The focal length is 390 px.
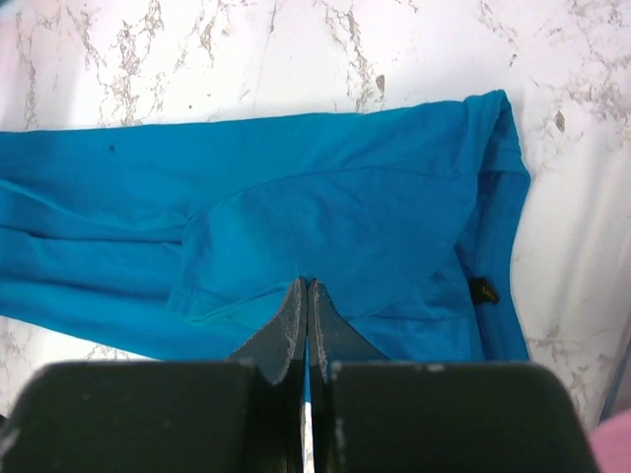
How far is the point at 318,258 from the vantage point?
0.28 m

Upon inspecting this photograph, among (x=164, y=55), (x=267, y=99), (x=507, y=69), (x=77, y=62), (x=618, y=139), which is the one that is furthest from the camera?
(x=77, y=62)

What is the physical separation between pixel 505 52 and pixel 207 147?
9.91 inches

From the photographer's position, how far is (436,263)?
25.6 cm

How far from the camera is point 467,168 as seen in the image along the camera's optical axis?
0.834ft

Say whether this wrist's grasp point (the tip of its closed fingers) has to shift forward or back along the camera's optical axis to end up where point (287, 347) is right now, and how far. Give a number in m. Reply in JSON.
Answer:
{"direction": "back", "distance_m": 0.065}

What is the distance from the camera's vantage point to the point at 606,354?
228mm

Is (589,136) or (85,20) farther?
(85,20)

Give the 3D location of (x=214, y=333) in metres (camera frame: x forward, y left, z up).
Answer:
(0.327, 0.084, -0.082)

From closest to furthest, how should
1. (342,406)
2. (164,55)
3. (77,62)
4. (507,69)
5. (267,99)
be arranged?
(342,406), (507,69), (267,99), (164,55), (77,62)

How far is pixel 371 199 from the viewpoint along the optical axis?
281mm

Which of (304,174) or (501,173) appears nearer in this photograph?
(501,173)

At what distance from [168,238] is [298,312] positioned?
282mm

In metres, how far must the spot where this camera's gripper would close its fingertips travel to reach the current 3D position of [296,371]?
0.08

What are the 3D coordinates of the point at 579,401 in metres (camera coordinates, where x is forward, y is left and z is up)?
(0.230, -0.160, -0.099)

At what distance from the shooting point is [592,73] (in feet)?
0.81

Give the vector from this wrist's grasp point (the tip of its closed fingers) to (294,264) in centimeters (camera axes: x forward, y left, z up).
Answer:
(13.5, 1.2, 0.1)

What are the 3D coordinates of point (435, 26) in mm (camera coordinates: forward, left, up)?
(291, -93, 161)

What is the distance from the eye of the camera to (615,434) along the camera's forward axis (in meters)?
0.15

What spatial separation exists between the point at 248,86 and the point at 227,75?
29 mm

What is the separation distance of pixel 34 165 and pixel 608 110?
550 mm

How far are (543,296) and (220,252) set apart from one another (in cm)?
23.7

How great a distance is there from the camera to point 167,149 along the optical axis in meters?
0.37

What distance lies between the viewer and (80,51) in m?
0.44

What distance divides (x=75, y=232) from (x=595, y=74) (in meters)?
0.47

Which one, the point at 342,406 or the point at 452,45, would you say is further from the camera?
the point at 452,45

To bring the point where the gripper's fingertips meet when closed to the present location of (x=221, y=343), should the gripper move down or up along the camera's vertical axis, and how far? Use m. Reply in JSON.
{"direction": "down", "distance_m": 0.069}
